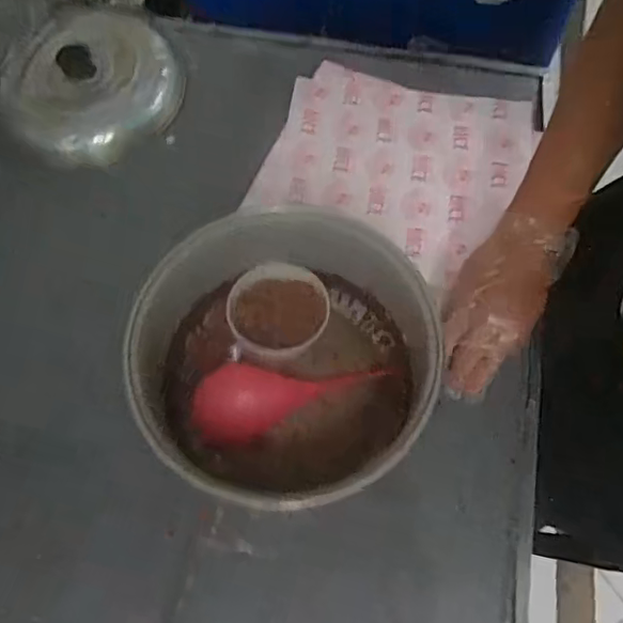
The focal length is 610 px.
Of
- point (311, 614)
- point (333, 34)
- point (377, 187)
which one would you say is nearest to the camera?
point (311, 614)

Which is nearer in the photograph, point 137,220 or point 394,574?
point 394,574

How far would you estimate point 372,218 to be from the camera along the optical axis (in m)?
0.637

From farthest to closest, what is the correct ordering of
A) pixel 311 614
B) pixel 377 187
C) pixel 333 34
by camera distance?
1. pixel 333 34
2. pixel 377 187
3. pixel 311 614

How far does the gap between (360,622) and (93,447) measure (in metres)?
0.268

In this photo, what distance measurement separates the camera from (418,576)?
20.18 inches

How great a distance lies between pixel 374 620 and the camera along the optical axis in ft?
1.628

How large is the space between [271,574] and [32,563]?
193mm

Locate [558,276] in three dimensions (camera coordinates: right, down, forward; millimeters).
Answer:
(208, -30, 514)

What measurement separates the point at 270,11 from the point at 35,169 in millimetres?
330

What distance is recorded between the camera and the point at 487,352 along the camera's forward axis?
0.512m

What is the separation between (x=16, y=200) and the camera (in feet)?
2.211

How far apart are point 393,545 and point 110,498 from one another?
0.245 meters

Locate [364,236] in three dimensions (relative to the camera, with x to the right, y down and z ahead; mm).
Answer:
(44, -61, 501)

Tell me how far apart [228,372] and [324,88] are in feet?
1.197

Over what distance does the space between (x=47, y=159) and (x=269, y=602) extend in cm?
51.0

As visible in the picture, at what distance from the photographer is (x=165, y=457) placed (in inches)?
16.83

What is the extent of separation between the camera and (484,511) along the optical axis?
534 mm

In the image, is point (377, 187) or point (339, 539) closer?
point (339, 539)

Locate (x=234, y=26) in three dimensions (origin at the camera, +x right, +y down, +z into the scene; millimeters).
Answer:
(-94, -350, 746)

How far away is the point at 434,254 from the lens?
0.617 m

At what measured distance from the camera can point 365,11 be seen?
71.5 cm

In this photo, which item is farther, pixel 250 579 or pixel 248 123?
pixel 248 123
